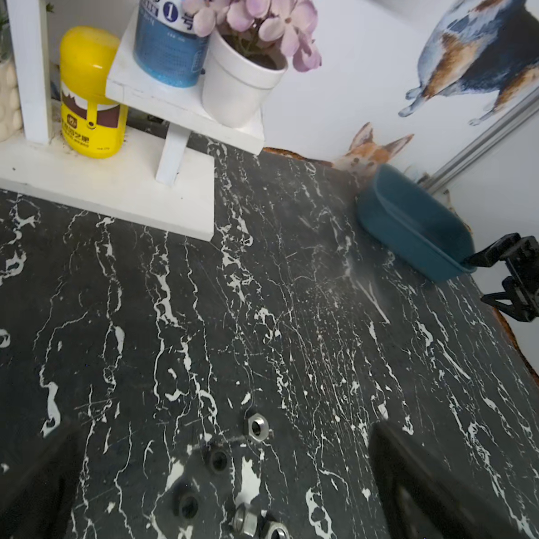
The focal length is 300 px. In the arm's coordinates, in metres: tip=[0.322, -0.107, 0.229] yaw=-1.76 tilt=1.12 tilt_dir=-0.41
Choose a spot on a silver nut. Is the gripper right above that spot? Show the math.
Silver nut: at (257, 424)
Spot straight below the gripper: (124, 472)
Error right in the image ≈ 0.128 m
Error up in the image ≈ 0.042 m
Image right, in the arm's axes = (cos(yaw), sin(yaw)) = (cos(-1.76), sin(-1.76)) = (-0.188, -0.982)
Image up, in the arm's axes = (-sin(yaw), cos(yaw)) = (0.982, -0.188)
Move = error right × image right + error up × image up = 0.128 × (-0.188, -0.982) + 0.042 × (0.982, -0.188) = (0.017, -0.134) m
Goal = tip + move = (0.322, -0.107) + (0.017, -0.134) = (0.339, -0.241) m
Distance to move = √(0.017² + (-0.134)²) = 0.135 m
Lined up (within 0.02 m)? 0.135 ≥ 0.02, so no
